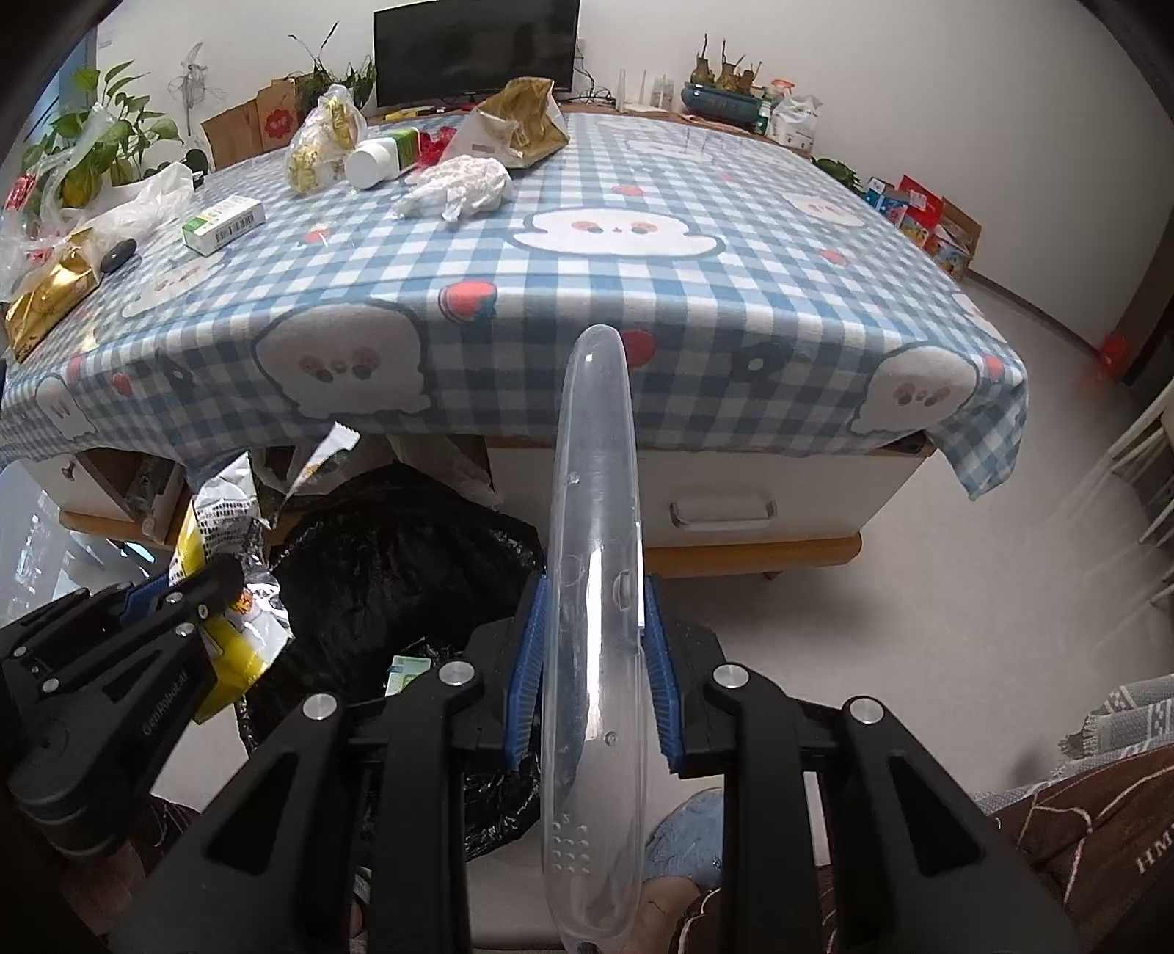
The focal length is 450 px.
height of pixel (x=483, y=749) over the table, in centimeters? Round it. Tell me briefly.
Measured up from the table, pixel (x=483, y=749) is at 3 centimeters.
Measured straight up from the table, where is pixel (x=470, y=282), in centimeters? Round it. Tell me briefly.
Relative to the table, the height of pixel (x=470, y=282) is 0 centimeters.
